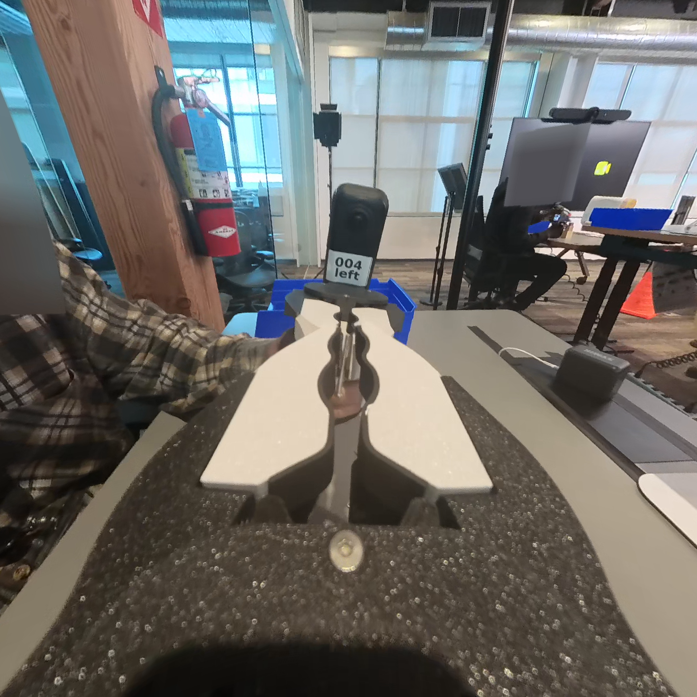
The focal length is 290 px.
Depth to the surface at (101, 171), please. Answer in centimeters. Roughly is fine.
Roughly 63 cm.
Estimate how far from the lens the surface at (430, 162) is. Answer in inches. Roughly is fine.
Roughly 181 in.
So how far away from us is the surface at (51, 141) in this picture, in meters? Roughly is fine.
Roughly 3.49 m.
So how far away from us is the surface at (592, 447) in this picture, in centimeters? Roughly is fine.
Roughly 37 cm.
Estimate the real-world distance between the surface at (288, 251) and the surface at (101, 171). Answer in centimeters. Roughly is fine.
Roughly 425 cm.
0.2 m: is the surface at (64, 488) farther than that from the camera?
Yes.
